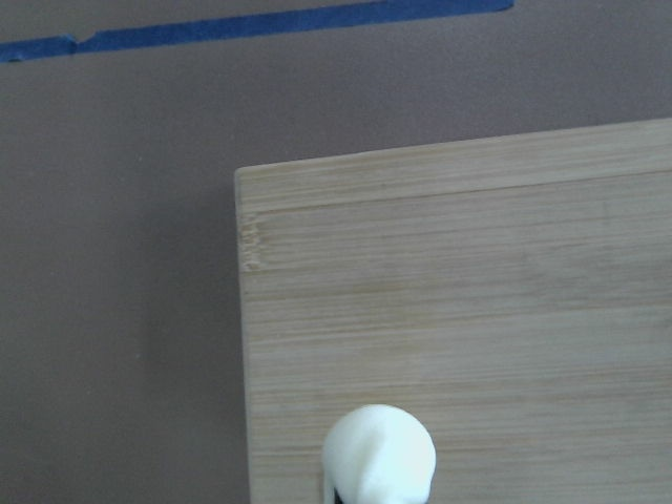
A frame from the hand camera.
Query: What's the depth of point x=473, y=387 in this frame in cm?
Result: 17.3
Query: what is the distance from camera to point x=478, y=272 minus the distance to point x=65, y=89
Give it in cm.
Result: -4.8
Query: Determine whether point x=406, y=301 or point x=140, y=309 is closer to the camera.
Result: point x=406, y=301
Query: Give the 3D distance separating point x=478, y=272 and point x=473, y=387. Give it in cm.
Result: 4.1
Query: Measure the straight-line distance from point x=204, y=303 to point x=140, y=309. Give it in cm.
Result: 2.9
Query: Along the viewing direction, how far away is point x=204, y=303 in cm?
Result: 20.6
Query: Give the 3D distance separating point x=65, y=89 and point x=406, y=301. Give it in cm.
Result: 18.4
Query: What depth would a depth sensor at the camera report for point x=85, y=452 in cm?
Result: 20.7
